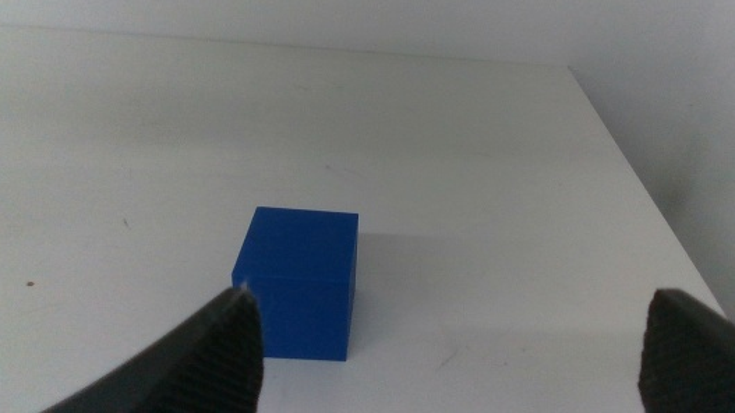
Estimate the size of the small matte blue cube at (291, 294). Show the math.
Actual size: about 6.9 cm
Edge pixels: (287, 358), (298, 210)
Size in the image = sqrt((298 - 287)^2 + (358 - 210)^2) = 148 px
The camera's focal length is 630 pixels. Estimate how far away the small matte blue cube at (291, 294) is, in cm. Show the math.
Distance = focal length * actual size / size in the image = 630 * 6.9 / 148 = 29.4 cm
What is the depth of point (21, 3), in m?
0.61
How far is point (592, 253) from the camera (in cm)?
38.8
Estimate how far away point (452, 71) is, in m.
0.63
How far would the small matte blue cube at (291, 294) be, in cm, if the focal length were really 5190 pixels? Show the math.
Distance = focal length * actual size / size in the image = 5190 * 6.9 / 148 = 242.0 cm
